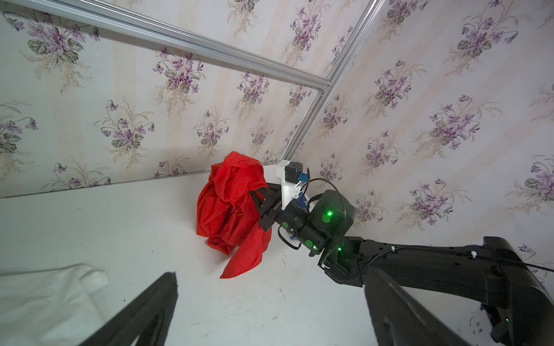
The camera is 49.9 centimeters above the table.
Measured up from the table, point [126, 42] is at 32.2 centimeters.
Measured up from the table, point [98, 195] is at 0.0 centimeters.
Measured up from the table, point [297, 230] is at 21.6 centimeters.
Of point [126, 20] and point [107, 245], point [107, 245] is lower.
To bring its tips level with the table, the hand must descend 41.0 centimeters.
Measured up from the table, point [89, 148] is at 8.3 centimeters.
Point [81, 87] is 21.9 centimeters above the table.
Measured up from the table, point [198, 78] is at 28.1 centimeters.
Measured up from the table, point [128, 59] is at 29.1 centimeters.
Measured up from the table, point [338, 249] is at 24.7 centimeters.
